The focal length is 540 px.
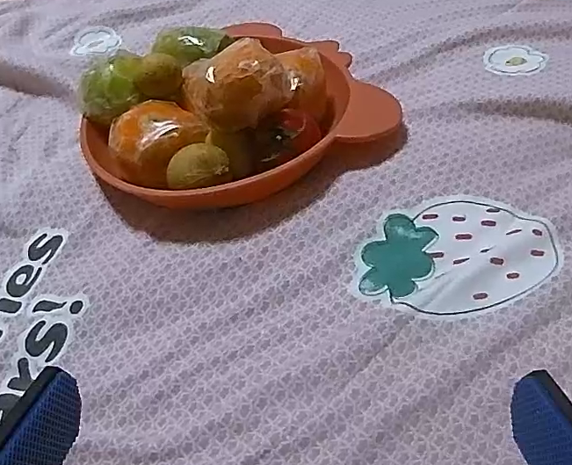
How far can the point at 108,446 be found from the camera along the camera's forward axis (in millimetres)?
161

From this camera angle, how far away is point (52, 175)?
0.828 ft

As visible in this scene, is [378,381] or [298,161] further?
[298,161]

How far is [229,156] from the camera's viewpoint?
219 mm

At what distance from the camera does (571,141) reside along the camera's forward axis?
8.81 inches

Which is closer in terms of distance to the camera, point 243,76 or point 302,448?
point 302,448

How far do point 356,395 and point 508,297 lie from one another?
0.208 ft

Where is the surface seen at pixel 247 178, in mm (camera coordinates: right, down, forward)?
(-16, -22, 221)

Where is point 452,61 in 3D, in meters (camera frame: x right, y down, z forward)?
(0.091, -0.093, 0.274)

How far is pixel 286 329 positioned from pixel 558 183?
5.13 inches

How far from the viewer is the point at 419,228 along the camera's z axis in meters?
0.20

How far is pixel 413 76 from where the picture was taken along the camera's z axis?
0.888 ft

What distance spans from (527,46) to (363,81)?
0.10 m

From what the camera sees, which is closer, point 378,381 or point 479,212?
point 378,381

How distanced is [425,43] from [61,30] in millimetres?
257

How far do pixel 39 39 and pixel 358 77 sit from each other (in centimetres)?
24.0

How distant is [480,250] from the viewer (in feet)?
0.62

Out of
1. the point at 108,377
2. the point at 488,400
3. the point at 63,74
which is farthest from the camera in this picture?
the point at 63,74

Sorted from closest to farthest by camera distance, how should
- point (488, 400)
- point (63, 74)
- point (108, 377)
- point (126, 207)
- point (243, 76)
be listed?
1. point (488, 400)
2. point (108, 377)
3. point (243, 76)
4. point (126, 207)
5. point (63, 74)

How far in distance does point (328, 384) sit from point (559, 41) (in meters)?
0.24

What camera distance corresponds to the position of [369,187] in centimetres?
21.5

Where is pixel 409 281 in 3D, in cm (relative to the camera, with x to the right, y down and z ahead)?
(4.3, 1.7, 18.7)

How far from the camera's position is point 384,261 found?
195 mm
